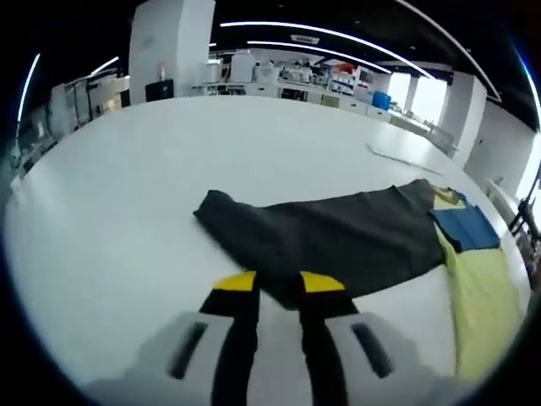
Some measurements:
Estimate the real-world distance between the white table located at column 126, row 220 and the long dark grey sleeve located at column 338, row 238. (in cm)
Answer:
approximately 22.9 cm
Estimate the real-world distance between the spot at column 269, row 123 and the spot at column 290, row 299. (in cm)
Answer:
approximately 41.2 cm
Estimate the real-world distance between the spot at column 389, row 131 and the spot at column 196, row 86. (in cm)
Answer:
approximately 246.3 cm
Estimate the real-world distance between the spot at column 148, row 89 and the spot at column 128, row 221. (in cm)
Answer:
approximately 247.4 cm
